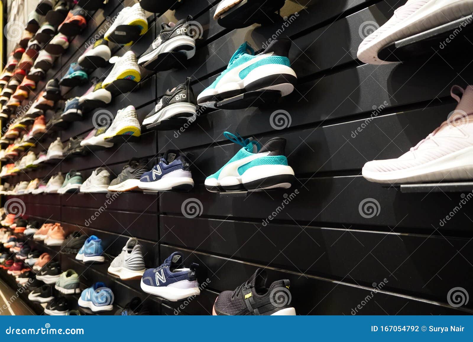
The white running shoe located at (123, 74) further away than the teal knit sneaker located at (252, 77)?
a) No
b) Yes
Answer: b
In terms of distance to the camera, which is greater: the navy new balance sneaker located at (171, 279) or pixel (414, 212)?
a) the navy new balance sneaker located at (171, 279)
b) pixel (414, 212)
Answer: a
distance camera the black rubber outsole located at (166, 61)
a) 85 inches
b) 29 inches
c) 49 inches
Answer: c
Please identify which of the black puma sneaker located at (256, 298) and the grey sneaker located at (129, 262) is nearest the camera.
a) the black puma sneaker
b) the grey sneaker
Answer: a
